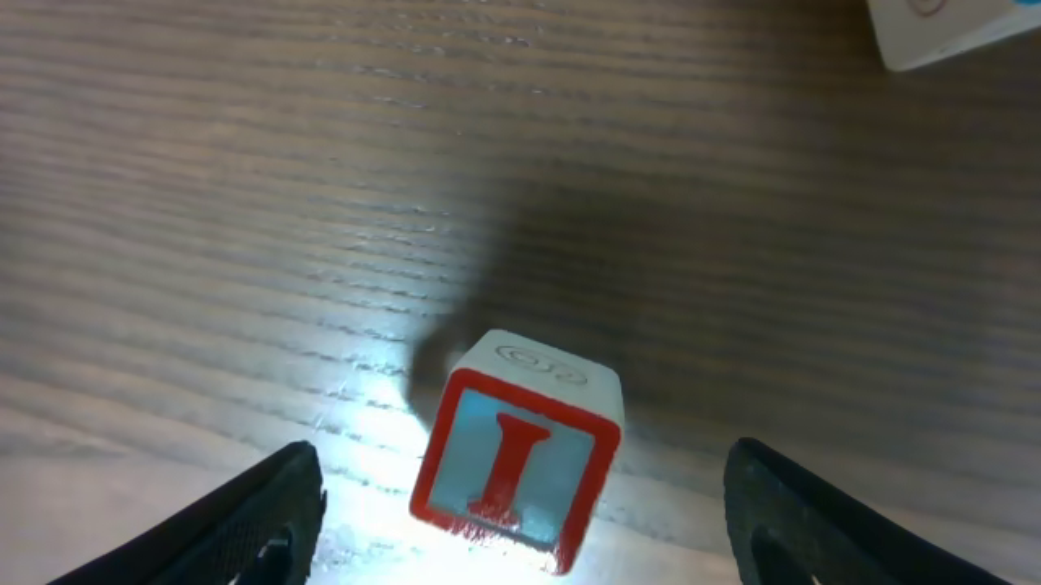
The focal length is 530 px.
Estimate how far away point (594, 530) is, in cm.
11.8
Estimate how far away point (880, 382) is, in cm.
10.5
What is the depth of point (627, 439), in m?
0.12
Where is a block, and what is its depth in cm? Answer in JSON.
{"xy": [526, 436], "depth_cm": 8.5}
